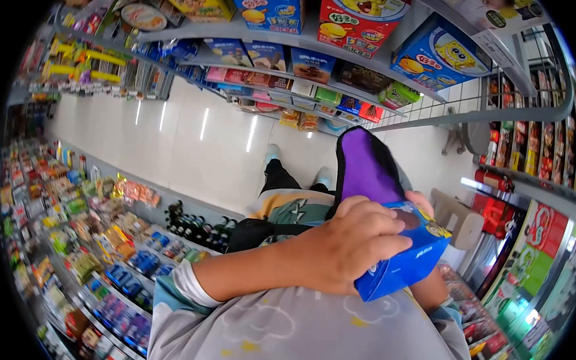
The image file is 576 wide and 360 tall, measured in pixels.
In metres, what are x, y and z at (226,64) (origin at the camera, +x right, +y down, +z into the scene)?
(-0.169, -0.312, 0.451)

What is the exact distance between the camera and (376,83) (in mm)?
374

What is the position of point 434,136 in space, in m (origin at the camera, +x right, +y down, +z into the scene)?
(1.313, -0.407, 1.397)

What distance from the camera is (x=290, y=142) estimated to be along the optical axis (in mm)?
1342

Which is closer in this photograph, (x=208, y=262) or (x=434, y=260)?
(x=434, y=260)

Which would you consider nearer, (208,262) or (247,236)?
(208,262)

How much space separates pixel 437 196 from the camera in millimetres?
1493

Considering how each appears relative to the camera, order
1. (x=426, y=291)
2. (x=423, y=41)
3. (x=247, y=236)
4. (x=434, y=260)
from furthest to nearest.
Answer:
(x=247, y=236)
(x=426, y=291)
(x=434, y=260)
(x=423, y=41)

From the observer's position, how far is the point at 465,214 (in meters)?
1.529

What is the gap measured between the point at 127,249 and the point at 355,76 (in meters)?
1.416

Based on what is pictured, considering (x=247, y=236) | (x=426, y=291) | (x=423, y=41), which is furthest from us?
(x=247, y=236)

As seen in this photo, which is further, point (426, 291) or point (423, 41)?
point (426, 291)

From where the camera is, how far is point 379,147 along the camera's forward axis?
25.2 centimetres

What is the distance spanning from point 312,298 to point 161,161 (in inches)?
74.60

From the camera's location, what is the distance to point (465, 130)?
38.11 inches

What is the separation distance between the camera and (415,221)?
20.2 cm

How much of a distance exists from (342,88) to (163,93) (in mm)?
1545

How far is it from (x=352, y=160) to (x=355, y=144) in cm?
2.1

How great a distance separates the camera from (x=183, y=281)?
24.6cm

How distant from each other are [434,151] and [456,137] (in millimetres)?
282

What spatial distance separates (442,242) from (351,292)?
125 mm

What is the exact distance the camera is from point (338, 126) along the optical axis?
1.168m

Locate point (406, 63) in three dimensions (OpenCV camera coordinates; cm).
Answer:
(17.1, -17.4, 21.6)
